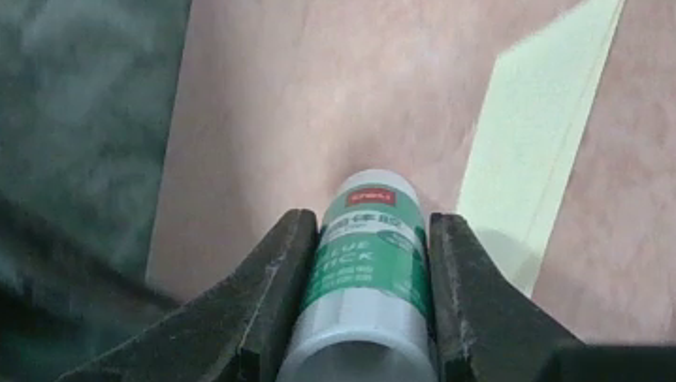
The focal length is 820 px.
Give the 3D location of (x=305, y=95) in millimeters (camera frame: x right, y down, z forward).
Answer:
(-6, -19, 164)

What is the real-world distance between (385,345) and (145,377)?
1.22 inches

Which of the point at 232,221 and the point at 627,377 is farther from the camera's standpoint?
the point at 232,221

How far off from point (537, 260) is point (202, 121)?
0.244ft

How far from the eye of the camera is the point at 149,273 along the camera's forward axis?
17.9 centimetres

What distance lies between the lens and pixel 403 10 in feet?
0.516

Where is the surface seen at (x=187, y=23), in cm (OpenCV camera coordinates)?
(-3.0, -3.3, 16.3)

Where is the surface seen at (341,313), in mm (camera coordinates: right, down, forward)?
(1, 15, 101)

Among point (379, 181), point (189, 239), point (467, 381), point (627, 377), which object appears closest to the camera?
point (627, 377)

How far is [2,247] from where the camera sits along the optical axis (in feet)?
0.363

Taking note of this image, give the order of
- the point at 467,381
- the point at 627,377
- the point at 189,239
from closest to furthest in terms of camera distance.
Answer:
1. the point at 627,377
2. the point at 467,381
3. the point at 189,239

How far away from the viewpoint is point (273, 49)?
16.2 centimetres

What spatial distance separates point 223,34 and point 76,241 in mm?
55

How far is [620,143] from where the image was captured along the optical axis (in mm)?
160

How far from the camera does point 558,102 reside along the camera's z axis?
159mm

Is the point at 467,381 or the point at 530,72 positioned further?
the point at 530,72

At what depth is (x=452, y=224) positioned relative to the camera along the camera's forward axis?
13.5 cm

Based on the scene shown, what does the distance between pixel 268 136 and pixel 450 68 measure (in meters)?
0.039

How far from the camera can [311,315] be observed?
0.106m

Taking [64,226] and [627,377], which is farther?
[64,226]

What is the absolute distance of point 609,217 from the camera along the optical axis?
16.5 centimetres

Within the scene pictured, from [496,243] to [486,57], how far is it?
0.039 meters
